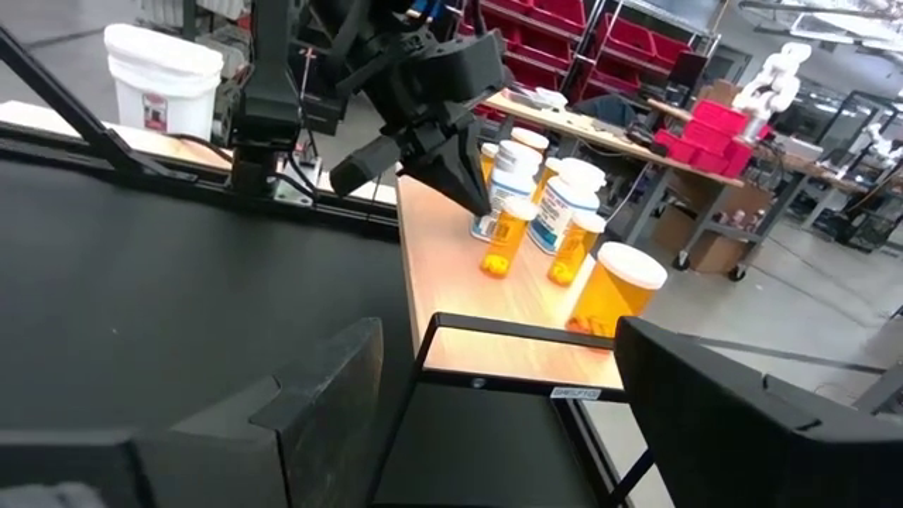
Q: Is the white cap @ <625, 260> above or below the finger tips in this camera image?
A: above
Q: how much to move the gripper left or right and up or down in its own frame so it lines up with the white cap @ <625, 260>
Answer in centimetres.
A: right: 10.4 cm / down: 5.4 cm
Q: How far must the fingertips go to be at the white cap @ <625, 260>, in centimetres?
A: 22.2 cm
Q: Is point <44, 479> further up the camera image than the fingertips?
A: no
